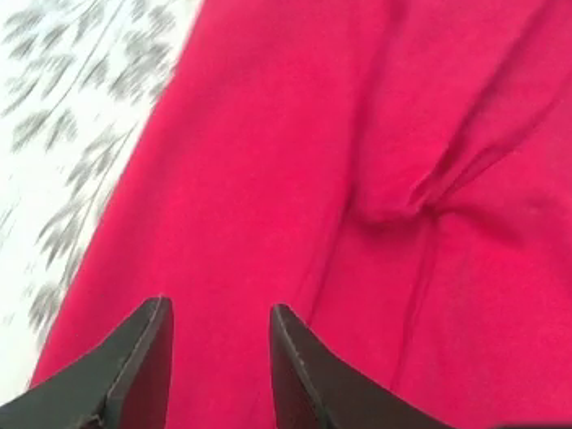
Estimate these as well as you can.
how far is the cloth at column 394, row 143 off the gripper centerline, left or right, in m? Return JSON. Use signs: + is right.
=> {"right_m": 0.067}
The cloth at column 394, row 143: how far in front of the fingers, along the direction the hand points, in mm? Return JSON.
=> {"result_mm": 103}
